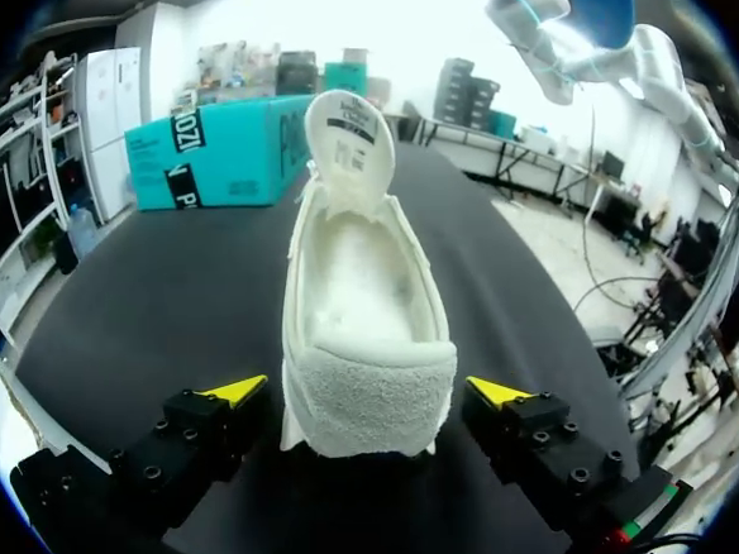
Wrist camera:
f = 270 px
How far is it from the spot at pixel [425, 195] over to the spot at pixel [190, 281], in metres? No need to be exact.
Answer:
approx. 0.40 m
camera to the spot at pixel [360, 65] distance pls
(Unit: metres) No need to be exact.
Answer:
approx. 2.00 m
Roughly how much farther back than the spot at pixel [190, 281] is the spot at pixel [148, 197], in metres? No need to be exact.
Answer:
approx. 0.10 m
Depth order question: does the spot at pixel [176, 137] come after the spot at pixel [580, 233] going away from the camera? Reply YES or NO.
Answer:
NO
Depth estimate for the spot at pixel [209, 363], please. (Unit: metres) No need to be exact.
Answer:
approx. 0.17 m
